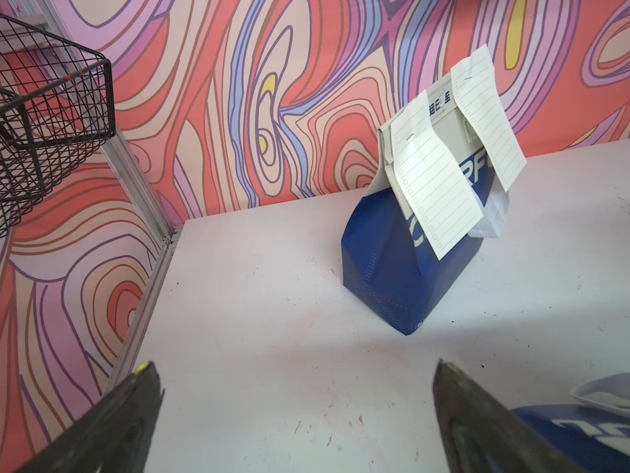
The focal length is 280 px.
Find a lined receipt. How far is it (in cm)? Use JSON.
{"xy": [478, 100], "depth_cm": 30.8}
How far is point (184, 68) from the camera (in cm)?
47.4
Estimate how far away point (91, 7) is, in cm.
41.3
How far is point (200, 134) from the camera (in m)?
0.540
